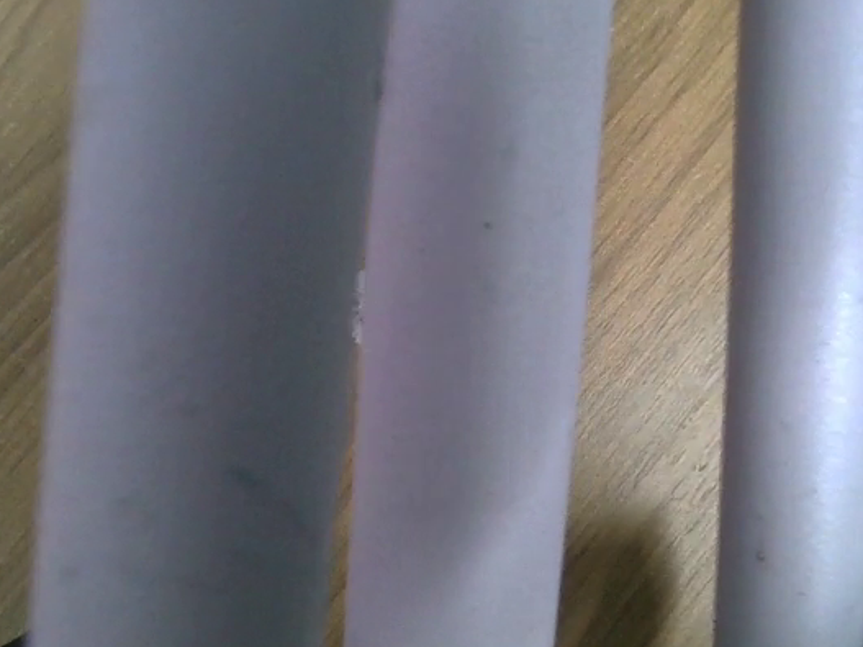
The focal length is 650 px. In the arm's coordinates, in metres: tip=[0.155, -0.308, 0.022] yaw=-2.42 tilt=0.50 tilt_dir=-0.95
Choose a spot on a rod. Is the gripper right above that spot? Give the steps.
Rod: at (824, 35)
Where the gripper would land: (442, 580)
Offset right in the image ≈ 0.036 m
Offset up in the image ≈ 0.065 m
Image right, in the arm's axes = (cos(yaw), sin(yaw)) = (cos(-2.42), sin(-2.42)) = (-0.751, -0.661)
Image up, in the arm's axes = (-sin(yaw), cos(yaw)) = (0.661, -0.751)
Move = offset right × image right + offset up × image up = 0.036 × (-0.751, -0.661) + 0.065 × (0.661, -0.751) = (0.016, -0.073) m
Goal = tip + move = (0.155, -0.308) + (0.016, -0.073) = (0.171, -0.381) m
Distance to move = √(0.016² + (-0.073)²) = 0.075 m
Lined up (within 0.02 m)? 0.075 ≥ 0.02, so no
